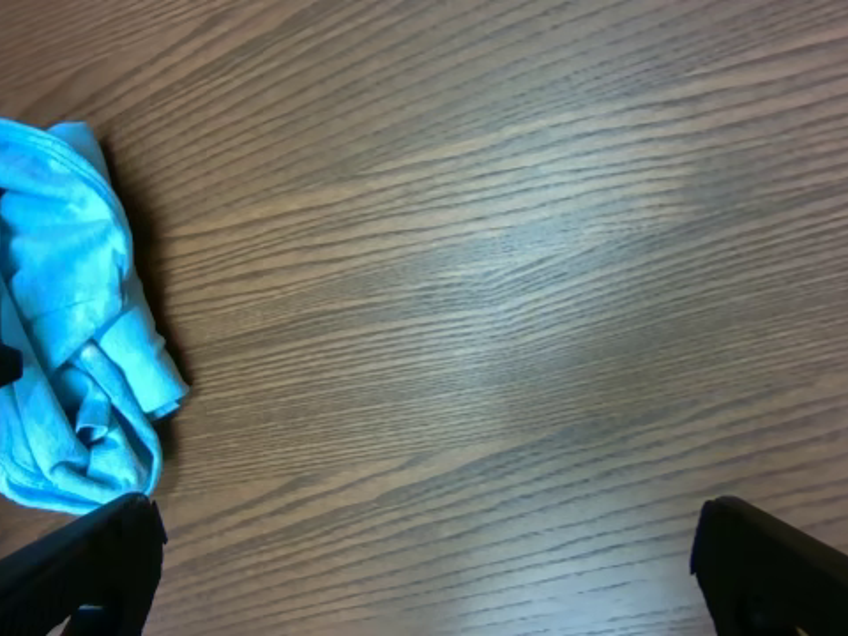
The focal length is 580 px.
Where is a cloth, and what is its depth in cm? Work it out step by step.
Pixel: (18, 267)
Edges: (20, 123), (63, 511)
Apparent size = sqrt((63 - 20)**2 + (511 - 123)**2) = 390 px
Real size ~ 21.5 cm
Distance = focal length * real size / apparent size = 580 * 21.5 / 390 = 32.0 cm
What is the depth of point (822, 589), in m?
0.066
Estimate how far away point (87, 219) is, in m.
0.317
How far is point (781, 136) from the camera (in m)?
0.279
